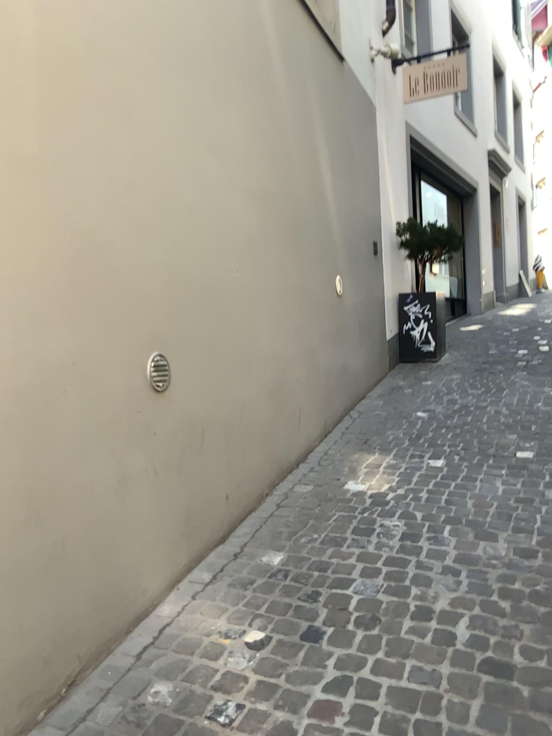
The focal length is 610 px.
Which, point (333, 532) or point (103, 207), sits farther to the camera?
point (333, 532)

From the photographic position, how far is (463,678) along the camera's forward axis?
5.75ft

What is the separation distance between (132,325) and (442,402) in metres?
3.12

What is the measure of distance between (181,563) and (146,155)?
160 centimetres

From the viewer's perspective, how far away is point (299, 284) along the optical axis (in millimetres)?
3887

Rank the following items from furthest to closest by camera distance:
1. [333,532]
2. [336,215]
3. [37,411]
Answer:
1. [336,215]
2. [333,532]
3. [37,411]

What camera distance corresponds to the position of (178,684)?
183 centimetres

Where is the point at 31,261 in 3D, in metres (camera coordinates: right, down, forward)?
(-0.71, -0.30, 1.75)

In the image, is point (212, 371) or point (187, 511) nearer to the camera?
point (187, 511)

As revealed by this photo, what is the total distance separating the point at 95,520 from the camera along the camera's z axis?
1979 millimetres

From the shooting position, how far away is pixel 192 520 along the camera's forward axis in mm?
2549

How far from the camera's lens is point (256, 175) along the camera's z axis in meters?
3.28

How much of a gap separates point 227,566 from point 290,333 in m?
1.61

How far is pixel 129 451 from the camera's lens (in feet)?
7.11

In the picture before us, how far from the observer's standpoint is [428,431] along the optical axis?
4.06 metres

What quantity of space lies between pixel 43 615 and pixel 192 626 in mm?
554

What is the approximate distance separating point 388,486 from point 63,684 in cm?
187

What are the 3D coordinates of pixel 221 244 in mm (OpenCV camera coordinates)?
(-263, -573, 2883)

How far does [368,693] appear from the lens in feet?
5.67

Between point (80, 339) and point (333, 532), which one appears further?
point (333, 532)

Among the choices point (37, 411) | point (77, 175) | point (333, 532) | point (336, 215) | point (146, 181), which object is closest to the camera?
point (37, 411)

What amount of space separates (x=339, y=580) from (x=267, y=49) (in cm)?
292

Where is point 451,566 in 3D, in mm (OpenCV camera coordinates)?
(669, 770, 2346)
